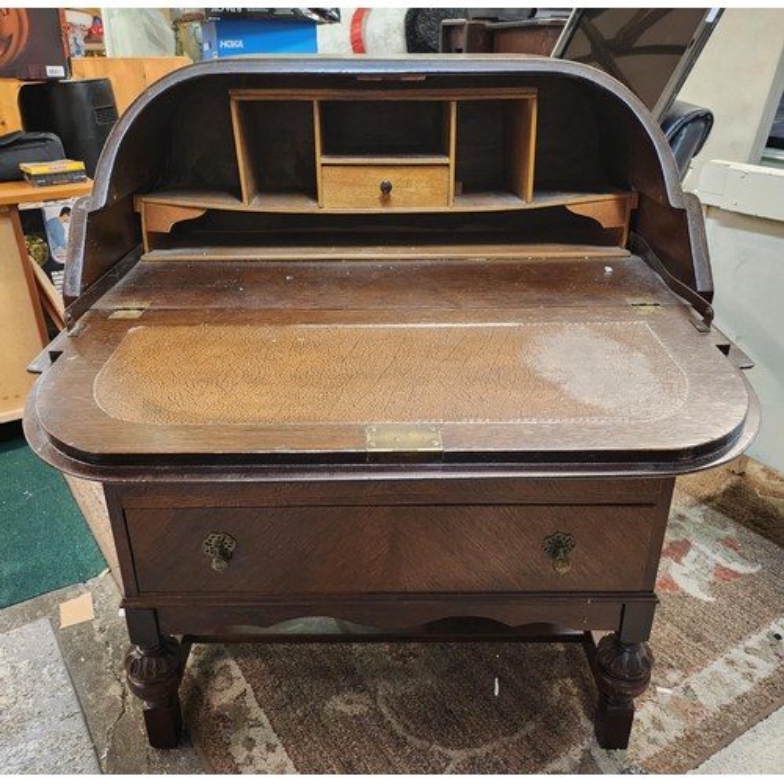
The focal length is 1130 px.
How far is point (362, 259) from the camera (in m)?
1.595
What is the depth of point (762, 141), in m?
2.299
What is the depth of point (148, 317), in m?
1.412
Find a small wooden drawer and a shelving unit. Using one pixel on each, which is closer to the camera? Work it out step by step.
Small wooden drawer: pixel (394, 548), depth ≈ 132.0 cm
Shelving unit: pixel (381, 159), depth ≈ 154.7 cm
Depths: 132.0 < 154.7
Closer to the camera: small wooden drawer
